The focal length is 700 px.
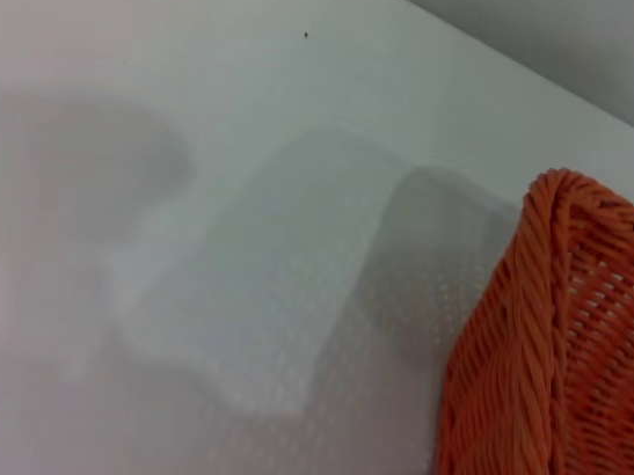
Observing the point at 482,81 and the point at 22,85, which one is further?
the point at 482,81

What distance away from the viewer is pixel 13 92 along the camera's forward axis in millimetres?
235

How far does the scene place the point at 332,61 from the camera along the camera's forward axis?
0.30 metres

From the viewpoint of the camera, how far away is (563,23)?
0.36 meters

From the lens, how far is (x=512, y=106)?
0.35 metres

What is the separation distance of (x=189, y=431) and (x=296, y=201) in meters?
0.10

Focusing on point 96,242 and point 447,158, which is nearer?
point 96,242

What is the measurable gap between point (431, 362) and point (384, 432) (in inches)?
1.46

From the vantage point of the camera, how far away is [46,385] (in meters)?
0.20

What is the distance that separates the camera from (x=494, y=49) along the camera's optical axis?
384 millimetres

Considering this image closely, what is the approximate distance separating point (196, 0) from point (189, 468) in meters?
0.18

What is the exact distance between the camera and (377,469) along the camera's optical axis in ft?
0.79

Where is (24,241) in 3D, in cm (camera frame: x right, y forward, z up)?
(-8.9, 21.8, -0.1)

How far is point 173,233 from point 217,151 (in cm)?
3.8

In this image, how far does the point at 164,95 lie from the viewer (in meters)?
0.26

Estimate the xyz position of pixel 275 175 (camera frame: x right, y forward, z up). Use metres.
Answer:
(-0.016, 0.272, 0.024)

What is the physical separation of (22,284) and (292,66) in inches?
5.54

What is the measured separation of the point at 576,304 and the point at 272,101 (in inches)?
5.68

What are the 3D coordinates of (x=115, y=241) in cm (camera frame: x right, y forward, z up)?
(-6.6, 23.3, -0.1)

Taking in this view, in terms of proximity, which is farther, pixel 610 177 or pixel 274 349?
pixel 610 177

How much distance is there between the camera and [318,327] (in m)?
0.26
